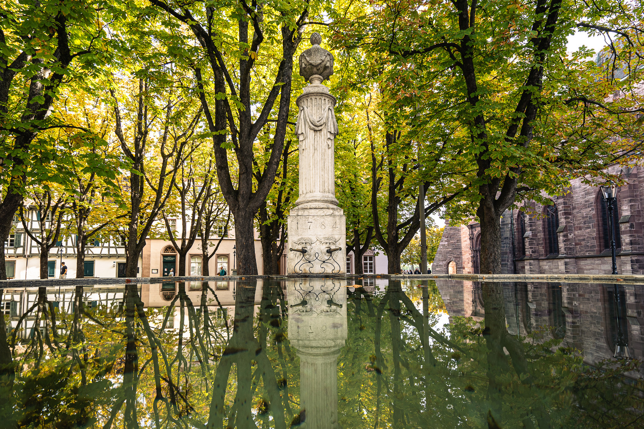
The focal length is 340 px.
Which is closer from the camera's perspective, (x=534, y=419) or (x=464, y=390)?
(x=534, y=419)

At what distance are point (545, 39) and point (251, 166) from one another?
822cm

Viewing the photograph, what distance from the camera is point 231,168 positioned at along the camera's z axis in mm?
20062

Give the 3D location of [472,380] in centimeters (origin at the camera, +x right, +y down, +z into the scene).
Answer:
(52, 58, 120)

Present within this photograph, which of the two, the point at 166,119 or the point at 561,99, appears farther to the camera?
the point at 166,119

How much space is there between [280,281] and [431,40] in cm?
696

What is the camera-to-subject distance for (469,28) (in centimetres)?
772

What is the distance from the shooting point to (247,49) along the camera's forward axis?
349 inches

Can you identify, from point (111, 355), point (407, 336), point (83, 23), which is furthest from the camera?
point (83, 23)

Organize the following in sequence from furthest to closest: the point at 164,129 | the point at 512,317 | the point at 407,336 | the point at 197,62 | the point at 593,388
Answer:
the point at 164,129
the point at 197,62
the point at 512,317
the point at 407,336
the point at 593,388

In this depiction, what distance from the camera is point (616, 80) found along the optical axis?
10445 millimetres

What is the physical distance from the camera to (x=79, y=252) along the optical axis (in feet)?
58.2

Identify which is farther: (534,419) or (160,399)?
(160,399)

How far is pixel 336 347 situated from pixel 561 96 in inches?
429

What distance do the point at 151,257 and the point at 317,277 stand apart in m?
31.1

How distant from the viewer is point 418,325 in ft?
7.27

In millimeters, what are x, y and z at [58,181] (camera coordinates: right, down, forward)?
(-4895, -617, 6406)

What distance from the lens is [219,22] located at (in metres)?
8.48

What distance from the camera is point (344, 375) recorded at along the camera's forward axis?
1.31 m

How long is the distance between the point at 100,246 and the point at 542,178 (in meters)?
37.0

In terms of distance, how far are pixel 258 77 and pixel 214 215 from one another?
38.0 feet

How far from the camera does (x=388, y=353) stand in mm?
1582

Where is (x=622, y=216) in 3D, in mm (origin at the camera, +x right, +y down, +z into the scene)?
(18297, 133, 20969)
